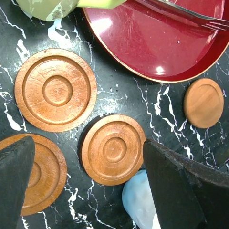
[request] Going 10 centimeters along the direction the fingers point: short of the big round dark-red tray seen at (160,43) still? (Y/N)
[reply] Y.
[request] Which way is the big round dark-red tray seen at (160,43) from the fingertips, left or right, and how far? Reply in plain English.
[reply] Measured sideways from the fingers, the position of the big round dark-red tray seen at (160,43) is 11.2 centimeters right.
